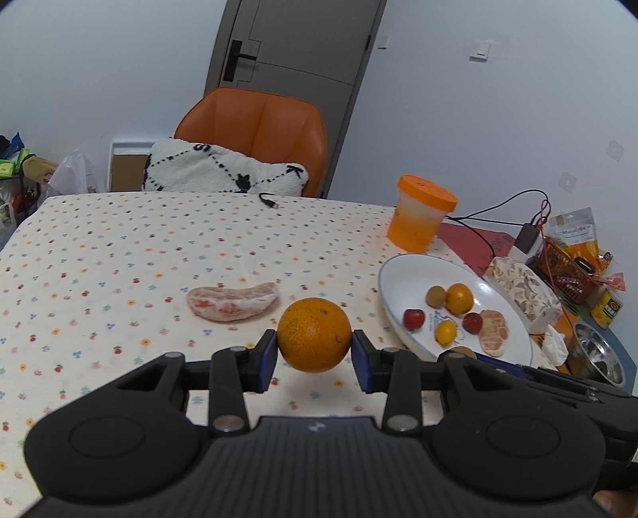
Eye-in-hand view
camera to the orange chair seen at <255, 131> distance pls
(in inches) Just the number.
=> 33.5
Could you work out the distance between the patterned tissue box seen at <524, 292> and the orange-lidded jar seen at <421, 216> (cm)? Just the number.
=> 20.3
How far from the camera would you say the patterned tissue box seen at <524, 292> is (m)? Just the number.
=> 0.367
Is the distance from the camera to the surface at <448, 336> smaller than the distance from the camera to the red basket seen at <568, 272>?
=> yes
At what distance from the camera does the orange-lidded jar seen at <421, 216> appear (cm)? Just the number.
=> 43.1
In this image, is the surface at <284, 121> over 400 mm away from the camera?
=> yes
